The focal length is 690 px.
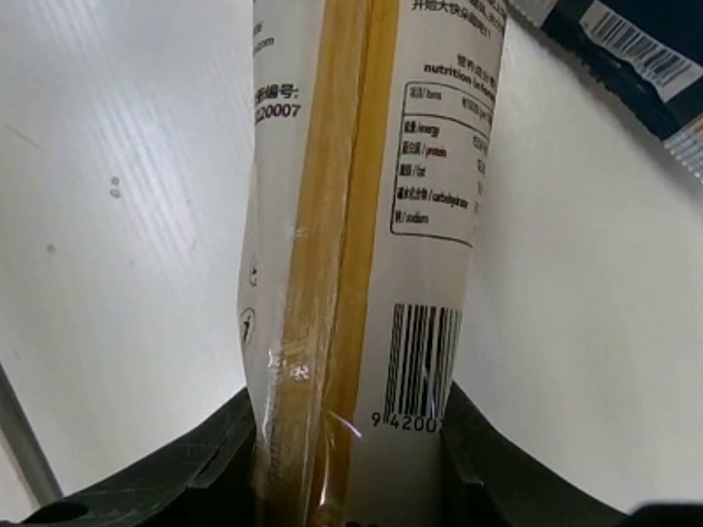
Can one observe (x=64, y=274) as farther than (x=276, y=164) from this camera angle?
Yes

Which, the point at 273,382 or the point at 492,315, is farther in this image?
the point at 492,315

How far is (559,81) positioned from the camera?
10.48 inches

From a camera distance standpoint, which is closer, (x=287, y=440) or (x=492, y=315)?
(x=287, y=440)

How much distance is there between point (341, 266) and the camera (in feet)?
0.388

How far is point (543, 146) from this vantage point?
0.271 m

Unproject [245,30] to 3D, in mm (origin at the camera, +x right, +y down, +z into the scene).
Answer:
(-41, -91, 276)

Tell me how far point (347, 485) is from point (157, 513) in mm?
44

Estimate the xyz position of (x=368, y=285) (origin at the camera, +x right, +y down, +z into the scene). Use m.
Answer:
(0.003, 0.004, 0.116)

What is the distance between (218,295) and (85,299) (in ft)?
0.195

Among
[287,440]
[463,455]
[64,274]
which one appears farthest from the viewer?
[64,274]

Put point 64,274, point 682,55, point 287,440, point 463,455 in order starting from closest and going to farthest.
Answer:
point 463,455, point 287,440, point 682,55, point 64,274

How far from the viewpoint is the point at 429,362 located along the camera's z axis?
0.115 meters

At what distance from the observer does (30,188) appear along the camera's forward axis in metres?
0.297

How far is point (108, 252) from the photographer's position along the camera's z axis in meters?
0.298

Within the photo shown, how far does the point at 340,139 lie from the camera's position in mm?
125

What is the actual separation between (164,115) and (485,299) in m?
0.151

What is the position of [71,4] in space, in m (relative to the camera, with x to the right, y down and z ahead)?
(-0.111, -0.102, 0.281)

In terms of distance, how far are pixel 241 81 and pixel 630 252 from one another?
0.170 metres

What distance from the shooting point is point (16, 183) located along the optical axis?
0.297 metres

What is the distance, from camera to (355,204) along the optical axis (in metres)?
0.121

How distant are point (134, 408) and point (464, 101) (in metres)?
0.237

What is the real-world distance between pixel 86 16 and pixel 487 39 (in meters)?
0.204
